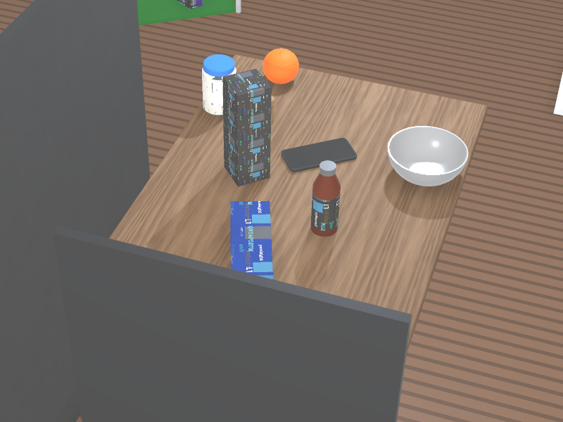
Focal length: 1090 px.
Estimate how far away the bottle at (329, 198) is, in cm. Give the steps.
Physical span ≈ 5.0 cm
Edges: (312, 197), (339, 199)
Span in the image = √((339 − 312)² + (199 − 197)²) = 27 px
Distance = focal length × physical span / span in the image = 1090 × 5.0 / 27 = 201.9 cm
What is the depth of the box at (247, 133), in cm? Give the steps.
Physical span ≈ 22.5 cm
Edges: (246, 71), (248, 183)
Span in the image = √((248 − 246)² + (183 − 71)²) = 112 px
Distance = focal length × physical span / span in the image = 1090 × 22.5 / 112 = 219.0 cm
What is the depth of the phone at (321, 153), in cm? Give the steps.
Physical span ≈ 14.4 cm
Edges: (285, 161), (352, 147)
Span in the image = √((352 − 285)² + (161 − 147)²) = 68 px
Distance = focal length × physical span / span in the image = 1090 × 14.4 / 68 = 230.8 cm
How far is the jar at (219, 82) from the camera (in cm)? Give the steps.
Physical span ≈ 12.8 cm
Edges: (219, 54), (219, 115)
Span in the image = 115 − 54 = 61 px
Distance = focal length × physical span / span in the image = 1090 × 12.8 / 61 = 228.7 cm
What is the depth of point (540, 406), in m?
2.803
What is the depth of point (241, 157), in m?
2.093
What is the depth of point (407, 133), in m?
2.198
